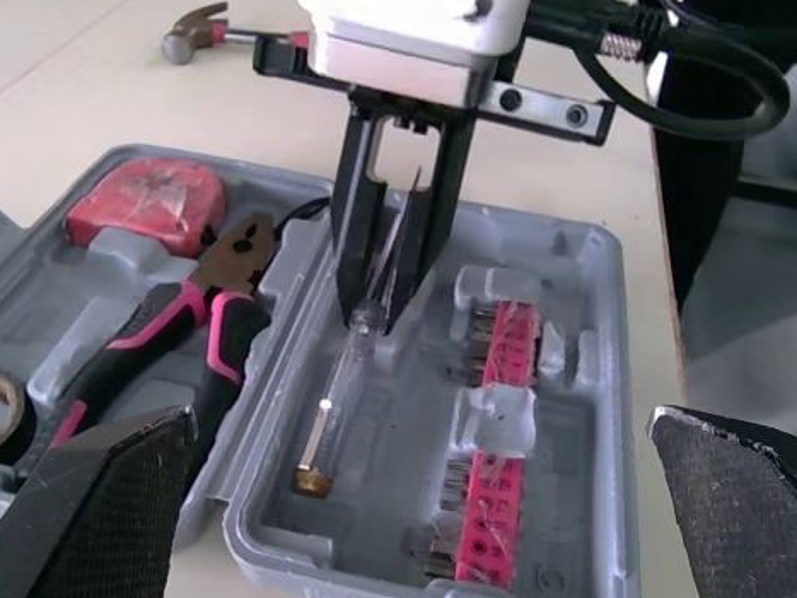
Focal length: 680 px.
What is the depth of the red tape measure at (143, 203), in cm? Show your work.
Real span ≈ 6.3 cm
Edges: (82, 196), (225, 213)
Apparent span = √((225 − 82)² + (213 − 196)²) = 144 px
Distance = focal length × real span ÷ apparent span = 680 × 6.3 ÷ 144 = 29.8 cm
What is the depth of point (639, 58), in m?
0.15
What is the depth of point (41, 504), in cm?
6.7
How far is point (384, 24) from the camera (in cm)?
13.7
